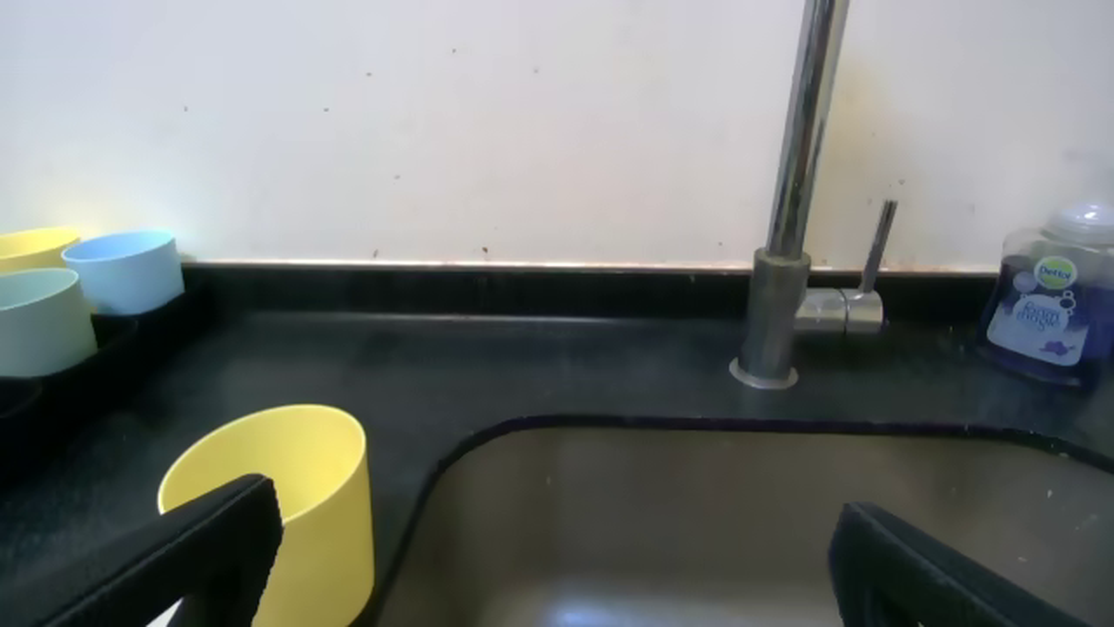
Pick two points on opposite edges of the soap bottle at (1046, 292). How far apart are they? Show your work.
Actual span ≈ 10.9 cm
Edges: (1046, 225), (1046, 380)
Span in the image = 380 - 225 = 155 px
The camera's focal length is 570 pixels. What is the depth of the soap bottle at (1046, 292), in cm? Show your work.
Depth = focal length * actual span / span in the image = 570 * 10.9 / 155 = 40.1 cm
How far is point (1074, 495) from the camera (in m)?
0.316
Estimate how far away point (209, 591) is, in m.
0.079
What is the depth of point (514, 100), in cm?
45.1
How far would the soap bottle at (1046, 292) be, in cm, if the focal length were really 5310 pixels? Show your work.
Depth = focal length * actual span / span in the image = 5310 * 10.9 / 155 = 373.4 cm
